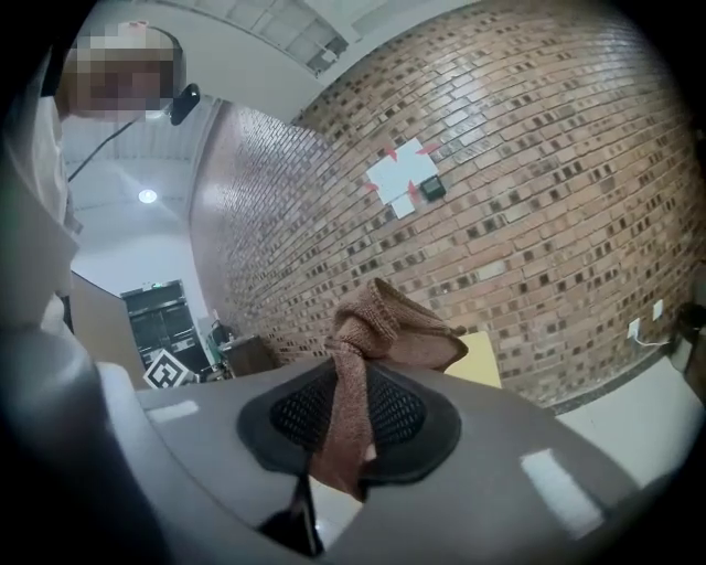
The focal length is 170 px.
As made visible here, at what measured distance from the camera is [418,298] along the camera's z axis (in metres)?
0.787

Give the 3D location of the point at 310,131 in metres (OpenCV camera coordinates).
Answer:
(-0.297, -0.997, 0.930)

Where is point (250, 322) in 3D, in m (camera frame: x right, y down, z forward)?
(-1.397, 0.656, 2.022)

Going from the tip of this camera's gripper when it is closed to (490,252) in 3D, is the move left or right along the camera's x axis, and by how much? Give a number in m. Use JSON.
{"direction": "right", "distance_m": 0.580}

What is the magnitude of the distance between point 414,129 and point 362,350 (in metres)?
0.951

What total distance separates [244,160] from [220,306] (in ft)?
9.526

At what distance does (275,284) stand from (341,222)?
91.7 cm

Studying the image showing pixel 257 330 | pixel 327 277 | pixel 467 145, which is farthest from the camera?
pixel 257 330

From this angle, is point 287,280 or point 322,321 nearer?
point 322,321

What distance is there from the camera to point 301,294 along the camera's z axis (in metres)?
1.263

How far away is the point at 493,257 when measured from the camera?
1.879 feet

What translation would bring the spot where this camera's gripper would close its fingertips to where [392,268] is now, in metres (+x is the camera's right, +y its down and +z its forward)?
(0.206, -0.085, 0.727)

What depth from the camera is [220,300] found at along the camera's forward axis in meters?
2.818

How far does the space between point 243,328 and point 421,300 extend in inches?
104.41

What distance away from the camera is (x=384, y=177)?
29.68 inches

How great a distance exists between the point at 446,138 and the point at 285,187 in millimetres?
1116

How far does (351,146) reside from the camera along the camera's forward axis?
2.642 ft

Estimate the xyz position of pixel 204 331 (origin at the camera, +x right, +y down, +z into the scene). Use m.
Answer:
(-3.876, 1.483, 3.364)

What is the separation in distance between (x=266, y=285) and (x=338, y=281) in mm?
931

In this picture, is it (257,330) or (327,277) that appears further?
(257,330)

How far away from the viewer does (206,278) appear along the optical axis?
3.293 metres

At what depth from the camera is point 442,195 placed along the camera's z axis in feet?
2.085

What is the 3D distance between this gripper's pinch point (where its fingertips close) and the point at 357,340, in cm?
1.5

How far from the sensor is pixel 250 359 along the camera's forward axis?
1.533m

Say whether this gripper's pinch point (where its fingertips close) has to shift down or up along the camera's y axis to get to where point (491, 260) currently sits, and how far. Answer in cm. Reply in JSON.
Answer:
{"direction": "up", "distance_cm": 11.1}

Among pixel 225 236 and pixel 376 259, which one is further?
pixel 225 236

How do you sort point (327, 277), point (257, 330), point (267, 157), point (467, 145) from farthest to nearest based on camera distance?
point (257, 330) > point (267, 157) > point (327, 277) > point (467, 145)
